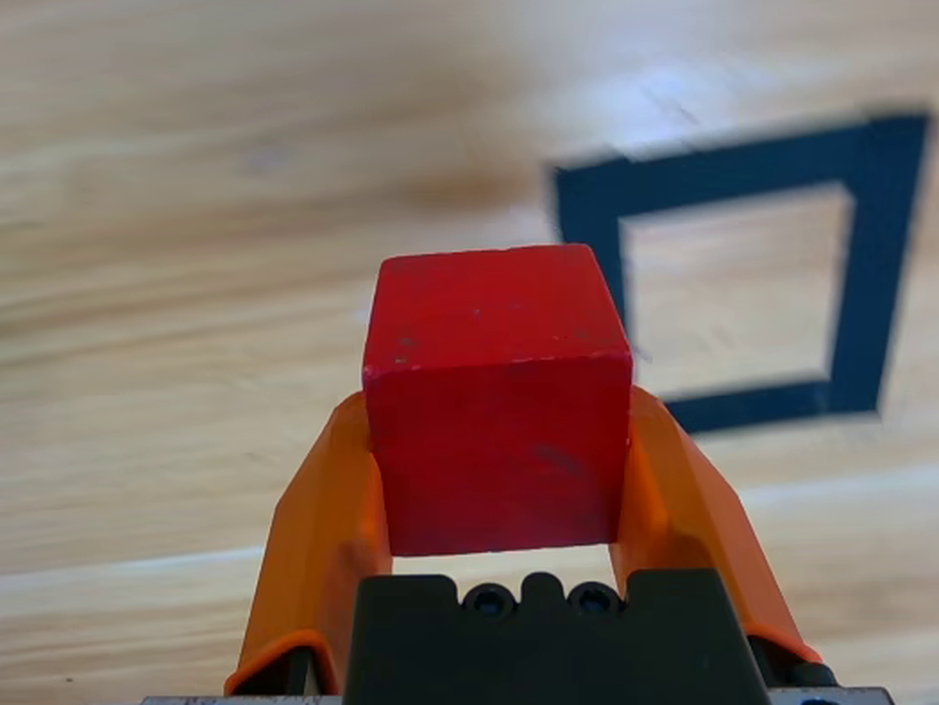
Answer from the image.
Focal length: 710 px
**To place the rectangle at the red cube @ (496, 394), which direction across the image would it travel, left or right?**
left

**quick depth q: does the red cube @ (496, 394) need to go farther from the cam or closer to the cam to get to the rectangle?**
farther

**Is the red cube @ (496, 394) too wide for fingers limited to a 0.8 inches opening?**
yes

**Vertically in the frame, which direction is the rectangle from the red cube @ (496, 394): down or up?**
up

